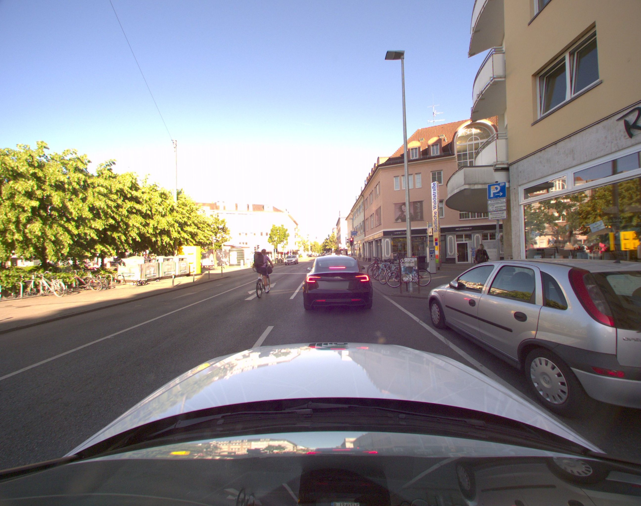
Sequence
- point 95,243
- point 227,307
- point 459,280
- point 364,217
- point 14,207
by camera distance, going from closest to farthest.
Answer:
point 459,280 → point 227,307 → point 14,207 → point 95,243 → point 364,217

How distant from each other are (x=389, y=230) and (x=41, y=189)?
2560 centimetres

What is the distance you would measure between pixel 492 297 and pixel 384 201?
25.4 meters

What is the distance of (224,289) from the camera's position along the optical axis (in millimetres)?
11343

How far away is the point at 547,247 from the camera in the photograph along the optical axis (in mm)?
8184

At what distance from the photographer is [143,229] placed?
48.7 ft

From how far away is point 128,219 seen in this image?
1417cm

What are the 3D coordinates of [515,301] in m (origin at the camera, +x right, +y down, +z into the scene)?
(2.18, 0.56, 2.74)

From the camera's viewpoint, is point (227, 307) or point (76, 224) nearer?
point (227, 307)

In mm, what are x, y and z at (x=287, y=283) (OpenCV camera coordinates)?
(-1943, 1638, 12615)

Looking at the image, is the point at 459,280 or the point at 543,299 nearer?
the point at 543,299

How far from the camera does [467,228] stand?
24.3 metres

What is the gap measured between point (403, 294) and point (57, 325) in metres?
9.68

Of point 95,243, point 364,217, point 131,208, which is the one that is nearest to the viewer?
point 95,243

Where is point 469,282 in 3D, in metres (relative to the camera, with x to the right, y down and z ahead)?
(2.30, 0.49, 3.82)

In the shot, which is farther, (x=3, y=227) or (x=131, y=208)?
(x=131, y=208)

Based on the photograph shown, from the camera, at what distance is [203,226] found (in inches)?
854

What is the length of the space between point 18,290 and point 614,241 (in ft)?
65.6

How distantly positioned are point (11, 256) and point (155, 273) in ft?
19.4

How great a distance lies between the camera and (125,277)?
14.1 m

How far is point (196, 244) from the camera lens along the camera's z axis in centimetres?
2252

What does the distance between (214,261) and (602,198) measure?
120ft

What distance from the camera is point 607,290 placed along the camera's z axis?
2.07 metres
